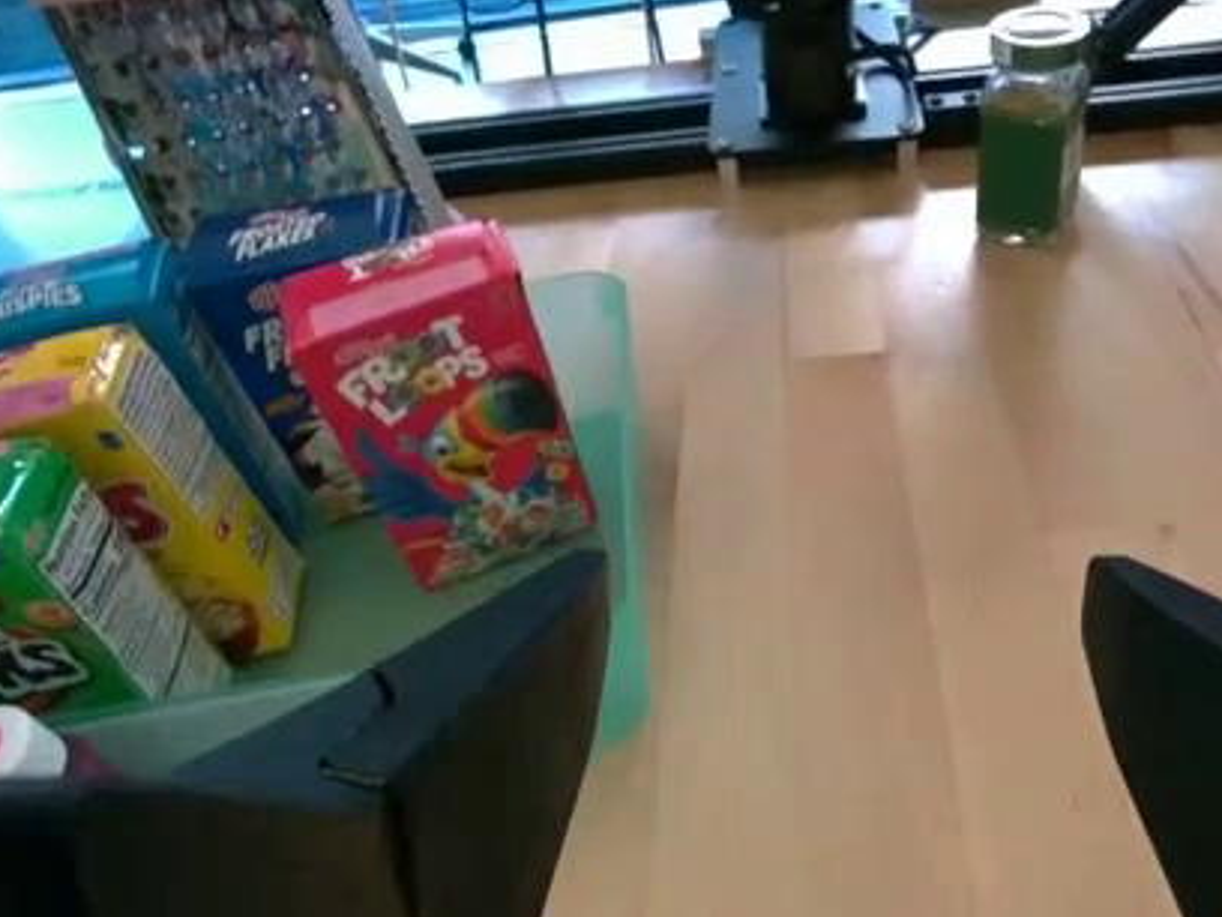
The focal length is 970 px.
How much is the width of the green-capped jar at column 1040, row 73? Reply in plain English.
Width-wise, the green-capped jar at column 1040, row 73 comes in at 1.9 inches.
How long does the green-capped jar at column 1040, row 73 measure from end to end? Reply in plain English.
Based on the photo, the length of the green-capped jar at column 1040, row 73 is estimated at 4.4 inches.
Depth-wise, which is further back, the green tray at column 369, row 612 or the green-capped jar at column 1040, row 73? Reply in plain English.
Between the green tray at column 369, row 612 and the green-capped jar at column 1040, row 73, the object deeper in the scene is the green-capped jar.
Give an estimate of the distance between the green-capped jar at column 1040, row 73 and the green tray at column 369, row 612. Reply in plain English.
The green tray at column 369, row 612 lies at a distance from the green-capped jar at column 1040, row 73 of about 14.7 inches.
